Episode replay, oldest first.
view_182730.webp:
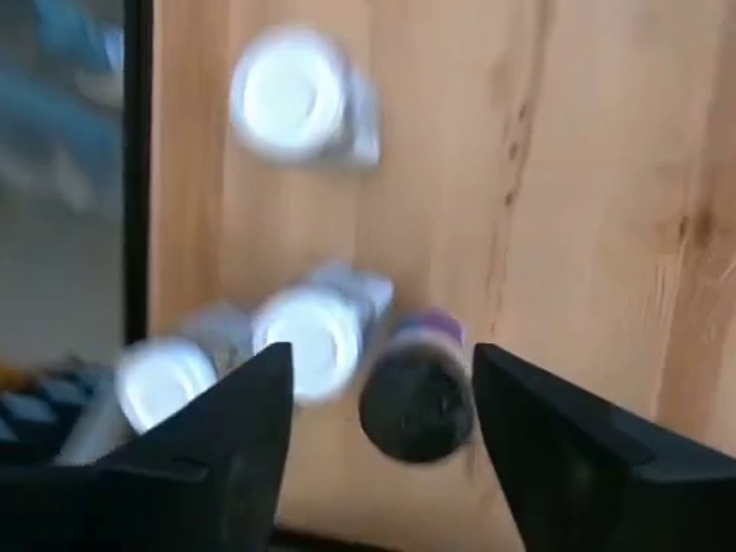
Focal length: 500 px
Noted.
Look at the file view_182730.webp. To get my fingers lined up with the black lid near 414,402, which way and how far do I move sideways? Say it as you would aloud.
right: eighteen millimetres
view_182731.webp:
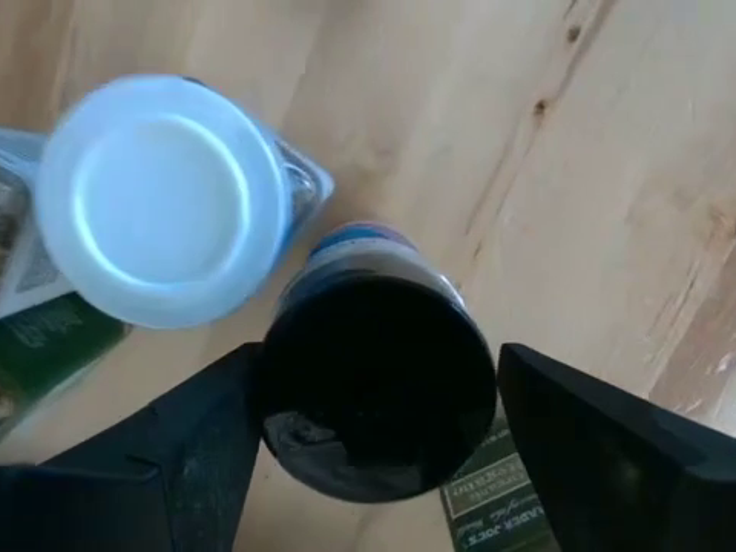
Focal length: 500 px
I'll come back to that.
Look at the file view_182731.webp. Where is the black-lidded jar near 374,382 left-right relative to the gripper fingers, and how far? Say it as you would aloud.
left: four millimetres
